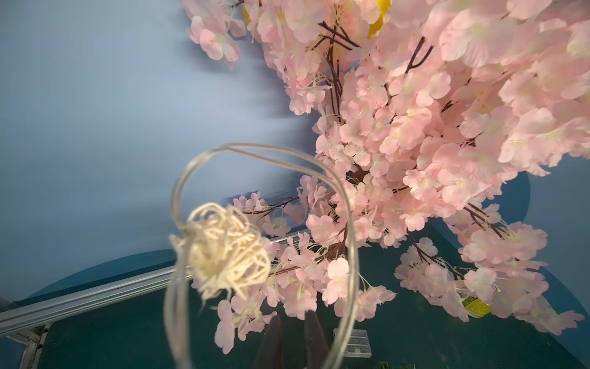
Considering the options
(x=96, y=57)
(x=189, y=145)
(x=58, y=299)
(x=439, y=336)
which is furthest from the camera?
(x=439, y=336)

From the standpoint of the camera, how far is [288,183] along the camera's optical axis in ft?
1.574

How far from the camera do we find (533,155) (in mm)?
163

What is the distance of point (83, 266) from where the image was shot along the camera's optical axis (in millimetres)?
409

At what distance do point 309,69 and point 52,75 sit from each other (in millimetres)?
287

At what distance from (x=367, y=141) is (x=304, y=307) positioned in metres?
0.196

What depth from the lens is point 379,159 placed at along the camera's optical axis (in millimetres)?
265

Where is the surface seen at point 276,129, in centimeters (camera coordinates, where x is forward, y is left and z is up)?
(38.3, 2.8, 12.0)

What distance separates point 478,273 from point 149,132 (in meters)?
0.489

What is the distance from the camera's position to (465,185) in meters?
0.209

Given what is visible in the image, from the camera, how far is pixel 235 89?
0.316m

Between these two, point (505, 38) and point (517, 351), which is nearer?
point (505, 38)

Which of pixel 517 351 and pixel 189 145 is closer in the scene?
pixel 189 145

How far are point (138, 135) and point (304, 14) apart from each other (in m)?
0.269

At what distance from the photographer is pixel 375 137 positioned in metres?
0.235

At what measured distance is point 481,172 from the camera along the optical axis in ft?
0.623

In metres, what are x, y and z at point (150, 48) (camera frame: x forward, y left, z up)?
(0.248, 0.169, 0.169)
